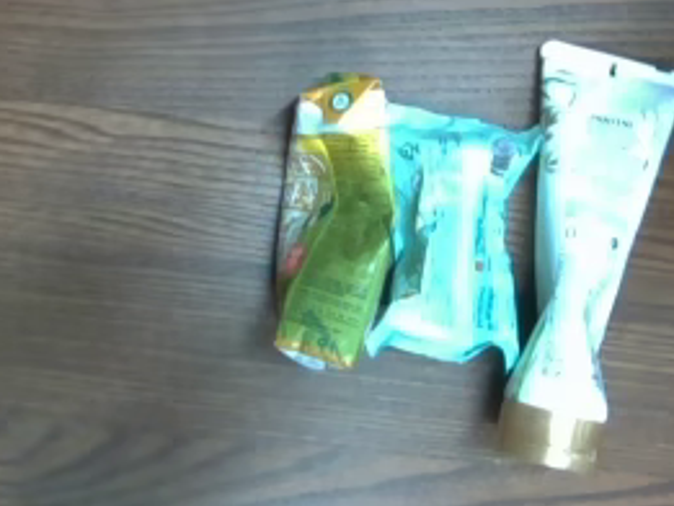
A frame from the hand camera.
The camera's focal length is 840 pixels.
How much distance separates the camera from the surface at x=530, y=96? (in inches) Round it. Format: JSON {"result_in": 18}
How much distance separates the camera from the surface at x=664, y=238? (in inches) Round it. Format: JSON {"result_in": 18}
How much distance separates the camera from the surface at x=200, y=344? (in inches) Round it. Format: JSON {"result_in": 17}
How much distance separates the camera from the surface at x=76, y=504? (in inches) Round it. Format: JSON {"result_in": 17}
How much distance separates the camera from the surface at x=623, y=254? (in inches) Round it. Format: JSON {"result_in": 16}
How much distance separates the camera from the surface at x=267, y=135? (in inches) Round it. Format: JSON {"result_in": 17}
